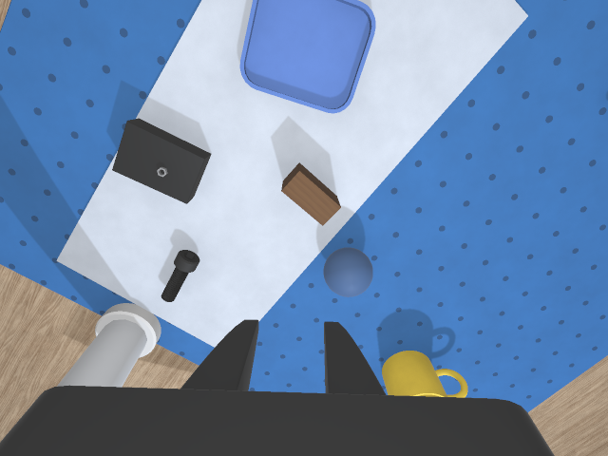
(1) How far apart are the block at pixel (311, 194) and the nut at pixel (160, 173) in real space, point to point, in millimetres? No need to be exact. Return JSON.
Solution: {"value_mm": 179}
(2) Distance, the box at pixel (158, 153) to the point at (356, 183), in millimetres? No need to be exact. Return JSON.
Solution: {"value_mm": 245}
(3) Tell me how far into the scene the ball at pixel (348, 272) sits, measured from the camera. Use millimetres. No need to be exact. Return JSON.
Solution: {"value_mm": 419}
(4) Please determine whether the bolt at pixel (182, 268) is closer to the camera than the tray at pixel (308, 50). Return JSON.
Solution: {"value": false}
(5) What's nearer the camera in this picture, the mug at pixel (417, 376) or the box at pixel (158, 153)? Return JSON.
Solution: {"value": "box"}
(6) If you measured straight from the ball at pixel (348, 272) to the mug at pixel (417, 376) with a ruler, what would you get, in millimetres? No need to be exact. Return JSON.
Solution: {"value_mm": 219}
